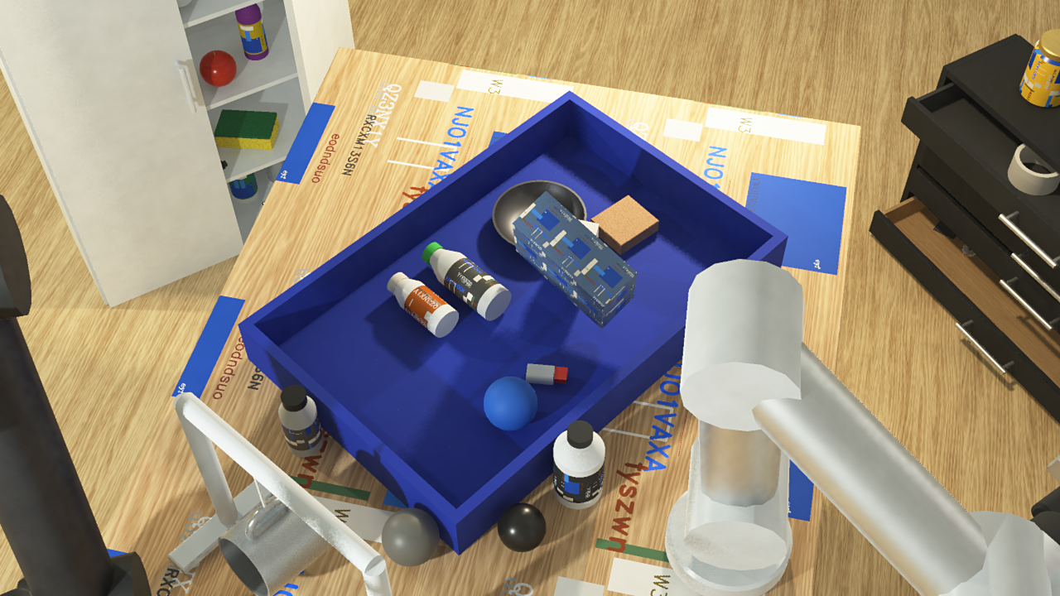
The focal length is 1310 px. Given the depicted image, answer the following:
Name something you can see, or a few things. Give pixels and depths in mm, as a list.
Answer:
- box [625, 224]: 1806 mm

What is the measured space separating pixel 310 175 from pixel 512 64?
4.285ft

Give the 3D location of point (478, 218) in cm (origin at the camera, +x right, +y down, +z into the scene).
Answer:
(-7.3, -11.3, 184.4)

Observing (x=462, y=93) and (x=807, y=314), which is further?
(x=462, y=93)

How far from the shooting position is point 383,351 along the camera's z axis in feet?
5.582

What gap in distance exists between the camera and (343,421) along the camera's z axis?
1551mm

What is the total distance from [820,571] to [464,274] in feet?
3.195

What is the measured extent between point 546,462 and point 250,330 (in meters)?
0.408

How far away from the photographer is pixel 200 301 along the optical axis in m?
2.679

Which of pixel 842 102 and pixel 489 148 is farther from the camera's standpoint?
pixel 842 102

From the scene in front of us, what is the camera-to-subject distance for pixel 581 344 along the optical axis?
170.6 centimetres

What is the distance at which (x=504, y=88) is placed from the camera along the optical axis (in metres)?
2.012

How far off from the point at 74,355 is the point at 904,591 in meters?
1.638

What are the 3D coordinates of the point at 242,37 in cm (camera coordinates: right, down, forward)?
(-54.9, -49.7, 249.4)

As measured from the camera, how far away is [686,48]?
3.150 meters

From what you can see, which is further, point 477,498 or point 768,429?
point 477,498

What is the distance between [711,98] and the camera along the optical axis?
3.042m

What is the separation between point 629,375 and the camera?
5.226ft
